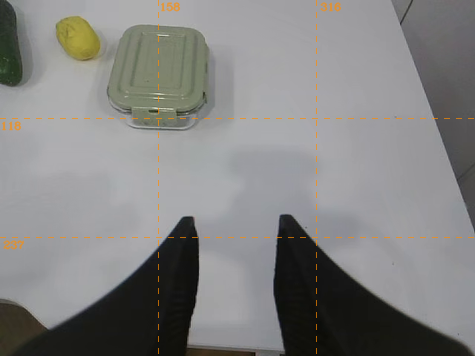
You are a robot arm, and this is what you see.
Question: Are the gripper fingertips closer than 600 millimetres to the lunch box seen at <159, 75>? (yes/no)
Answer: yes

